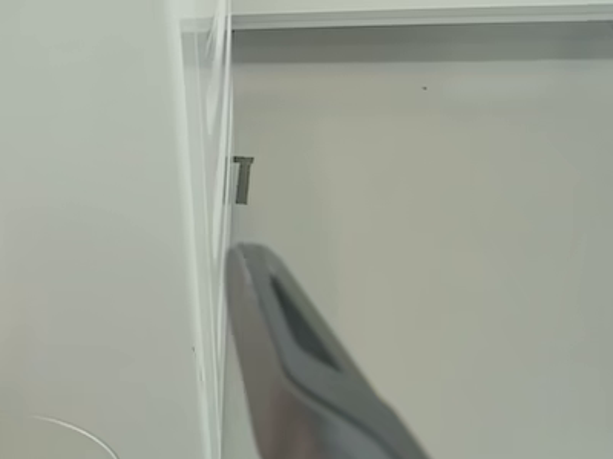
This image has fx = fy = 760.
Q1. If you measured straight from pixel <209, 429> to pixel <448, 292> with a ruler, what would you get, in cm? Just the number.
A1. 31.3

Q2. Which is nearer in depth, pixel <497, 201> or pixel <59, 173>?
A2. pixel <59, 173>

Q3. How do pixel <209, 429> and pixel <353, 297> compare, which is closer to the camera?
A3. pixel <209, 429>

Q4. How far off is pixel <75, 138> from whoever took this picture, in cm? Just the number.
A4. 27.5

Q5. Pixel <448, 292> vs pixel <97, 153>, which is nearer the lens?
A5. pixel <97, 153>

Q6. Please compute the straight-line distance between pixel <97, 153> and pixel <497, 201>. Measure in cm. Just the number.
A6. 54.3

